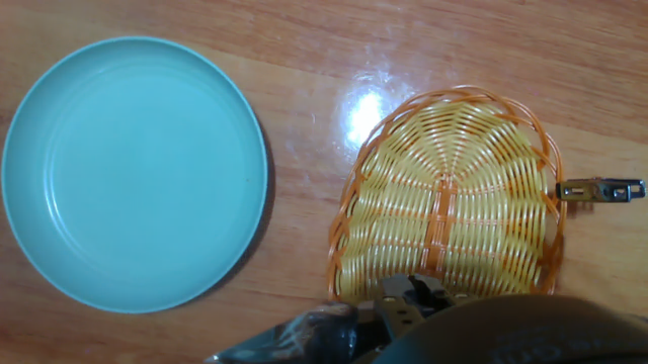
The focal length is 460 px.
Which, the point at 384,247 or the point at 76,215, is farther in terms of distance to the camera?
the point at 76,215

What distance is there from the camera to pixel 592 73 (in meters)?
0.334

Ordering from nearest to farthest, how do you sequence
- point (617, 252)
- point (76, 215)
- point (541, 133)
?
point (541, 133) → point (617, 252) → point (76, 215)

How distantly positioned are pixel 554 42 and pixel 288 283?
0.266 m

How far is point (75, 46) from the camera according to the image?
14.39 inches

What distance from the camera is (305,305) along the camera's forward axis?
35.0 cm

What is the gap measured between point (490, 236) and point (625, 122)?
0.420 ft

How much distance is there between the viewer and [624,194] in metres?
0.259

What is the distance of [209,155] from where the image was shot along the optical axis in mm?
352

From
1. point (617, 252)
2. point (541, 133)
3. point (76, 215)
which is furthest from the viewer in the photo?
point (76, 215)

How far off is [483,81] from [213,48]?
207 mm

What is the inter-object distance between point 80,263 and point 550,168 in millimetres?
344

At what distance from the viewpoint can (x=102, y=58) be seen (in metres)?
0.344

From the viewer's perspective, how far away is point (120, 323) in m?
0.360

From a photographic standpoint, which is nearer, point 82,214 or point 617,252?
point 617,252

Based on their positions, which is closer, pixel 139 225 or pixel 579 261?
pixel 579 261

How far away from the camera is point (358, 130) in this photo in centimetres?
34.7

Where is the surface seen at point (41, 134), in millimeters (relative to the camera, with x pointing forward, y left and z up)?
(351, 221, 38)

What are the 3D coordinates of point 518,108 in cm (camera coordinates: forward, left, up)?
(29.9, -12.2, 5.0)

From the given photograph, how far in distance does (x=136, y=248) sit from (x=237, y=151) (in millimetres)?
109

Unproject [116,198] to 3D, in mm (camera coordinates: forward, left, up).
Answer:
(356, 165, -10)

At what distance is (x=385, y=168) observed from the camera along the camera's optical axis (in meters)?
0.327

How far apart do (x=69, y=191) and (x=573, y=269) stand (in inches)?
15.10
